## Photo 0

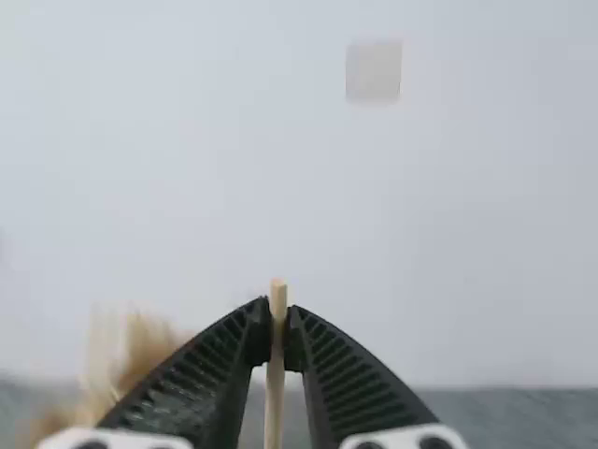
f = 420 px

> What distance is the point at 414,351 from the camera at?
I'd say 0.53 meters.
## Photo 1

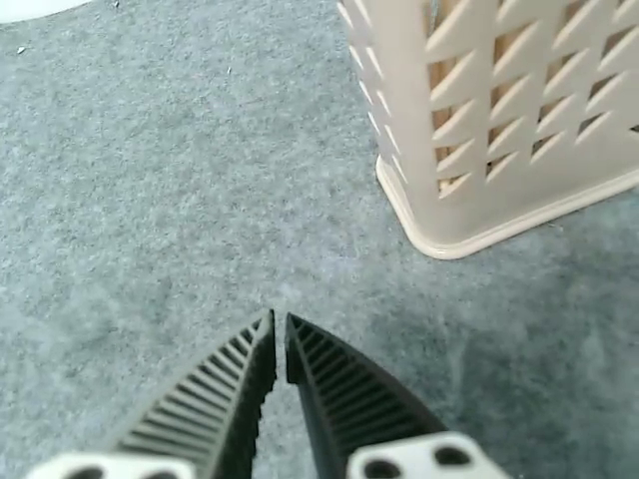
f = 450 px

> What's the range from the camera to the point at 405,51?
I'd say 0.10 meters.
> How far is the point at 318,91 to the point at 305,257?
Straight line: 0.10 meters.
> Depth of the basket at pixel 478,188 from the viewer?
Approximately 0.14 meters.
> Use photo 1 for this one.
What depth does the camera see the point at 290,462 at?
About 0.15 meters from the camera.
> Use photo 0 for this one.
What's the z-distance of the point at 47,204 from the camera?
Around 0.57 meters.
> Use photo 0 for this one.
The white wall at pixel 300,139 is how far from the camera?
It's roughly 0.49 meters from the lens.
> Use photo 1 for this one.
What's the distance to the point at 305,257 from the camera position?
Estimated at 0.19 meters.
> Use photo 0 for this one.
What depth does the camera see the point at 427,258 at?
Somewhere near 0.49 meters.
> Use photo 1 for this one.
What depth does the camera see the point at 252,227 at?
About 0.20 meters from the camera.
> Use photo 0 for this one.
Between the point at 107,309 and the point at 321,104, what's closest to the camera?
The point at 321,104 is nearer the lens.
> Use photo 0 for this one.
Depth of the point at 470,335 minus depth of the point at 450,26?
Roughly 0.08 meters.
